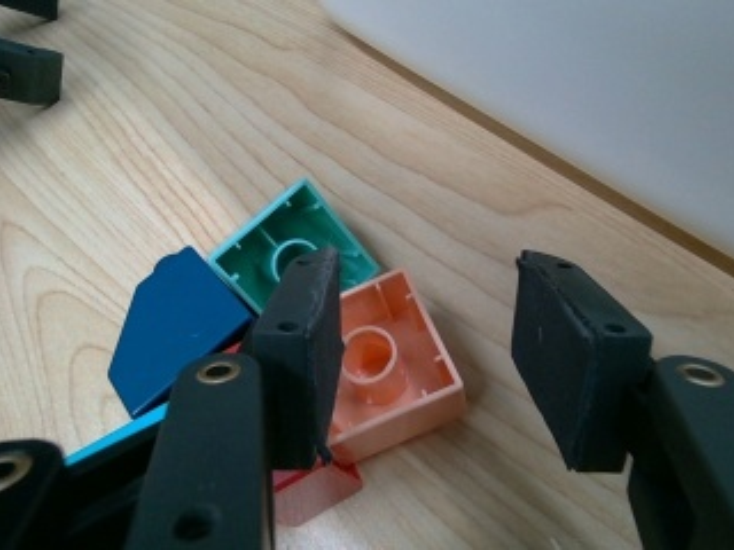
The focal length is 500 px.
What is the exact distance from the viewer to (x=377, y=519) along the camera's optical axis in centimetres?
11.1

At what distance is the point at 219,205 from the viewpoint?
172mm

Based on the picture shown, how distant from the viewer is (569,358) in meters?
0.075

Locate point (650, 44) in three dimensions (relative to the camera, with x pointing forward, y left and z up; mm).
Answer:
(90, -53, 43)

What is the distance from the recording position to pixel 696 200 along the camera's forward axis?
0.107 metres

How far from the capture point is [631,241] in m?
0.130

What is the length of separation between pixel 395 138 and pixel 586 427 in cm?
12.1

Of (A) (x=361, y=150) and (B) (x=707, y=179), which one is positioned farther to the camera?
(A) (x=361, y=150)

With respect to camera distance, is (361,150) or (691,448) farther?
(361,150)

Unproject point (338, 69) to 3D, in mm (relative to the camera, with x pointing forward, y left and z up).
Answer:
(195, 11, 80)

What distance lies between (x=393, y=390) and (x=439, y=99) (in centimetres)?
11.5

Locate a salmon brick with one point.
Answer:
(393, 367)

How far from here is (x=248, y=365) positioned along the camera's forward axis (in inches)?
2.72

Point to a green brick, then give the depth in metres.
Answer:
(280,246), 0.121 metres

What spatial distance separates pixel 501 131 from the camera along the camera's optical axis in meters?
0.160

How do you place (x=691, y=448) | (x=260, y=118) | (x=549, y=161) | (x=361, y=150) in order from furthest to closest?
(x=260, y=118) > (x=361, y=150) > (x=549, y=161) > (x=691, y=448)

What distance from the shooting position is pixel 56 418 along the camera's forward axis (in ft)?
0.471

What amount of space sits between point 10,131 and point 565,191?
233 mm

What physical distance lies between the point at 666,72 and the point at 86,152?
0.669 feet
